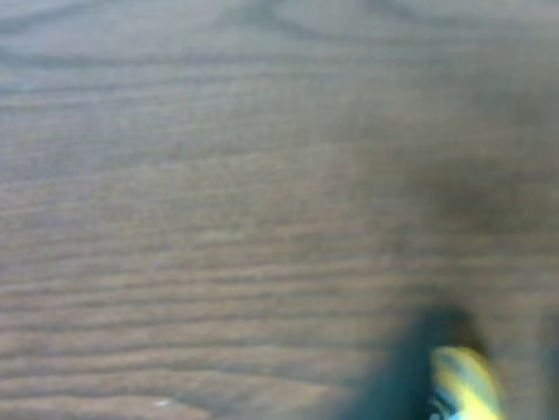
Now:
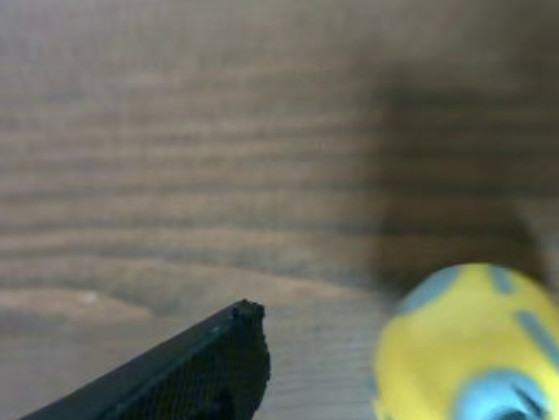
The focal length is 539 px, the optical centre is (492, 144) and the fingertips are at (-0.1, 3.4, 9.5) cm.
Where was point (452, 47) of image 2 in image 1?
[438, 212]
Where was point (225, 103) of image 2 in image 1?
[275, 252]
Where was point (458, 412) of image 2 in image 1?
out of view
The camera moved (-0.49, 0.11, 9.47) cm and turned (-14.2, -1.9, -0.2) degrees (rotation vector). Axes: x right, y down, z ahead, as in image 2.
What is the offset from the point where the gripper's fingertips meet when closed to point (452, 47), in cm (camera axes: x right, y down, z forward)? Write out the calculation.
Match in image 1: (438, 212)
Lens distortion: small
Corrected for the turn = (438, 212) rotated by (14.2, 1.9, 0.2) degrees = (456, 78)
Parallax in y = 78 - 47 = 31 px
Pixels from centre = 78 - 144 = -66 px
Depth = (focal length × move down - pixels from centre × move ahead) / parallax = (539 × 0.11 - (-66) × 9.47) / 31 = (59.29 - (-625.02)) / 31 = 684.31 / 31 = 22.1 cm
Right of the camera = (x - centre x) × depth / focal length = (452 - 492) × 22.1 / 539 = -1.6 cm
Down from the camera = (y - centre y) × depth / focal length = (47 - 144) × 22.1 / 539 = -4.0 cm
Offset = (right, down, depth) - fingertips = (-1.6, -4.0, 22.1) - (-0.1, 3.4, 9.5) = (-1.5, -7.4, 12.6) cm
Between the fingers? no
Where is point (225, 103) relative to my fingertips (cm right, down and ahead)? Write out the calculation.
Match in image 1: (275, 252)
Lens distortion: small
Corrected for the turn = (275, 252) rotated by (14.2, 1.9, 0.2) degrees = (299, 116)
Parallax in x = 299 - 225 = 74 px
Pixels from centre = 299 - 492 = -193 px
Depth = (focal length × move right - pixels from centre × move ahead) / parallax = (539 × (-0.49) - (-193) × 9.47) / 74 = (-264.11 - (-1827.71)) / 74 = 1563.6 / 74 = 21.1 cm
Right of the camera = (x - centre x) × depth / focal length = (225 - 492) × 21.1 / 539 = -10.5 cm
Down from the camera = (y - centre y) × depth / focal length = (103 - 144) × 21.1 / 539 = -1.6 cm
Offset = (right, down, depth) - fingertips = (-10.5, -1.6, 21.1) - (-0.1, 3.4, 9.5) = (-10.4, -5.0, 11.6) cm
Between the fingers? no
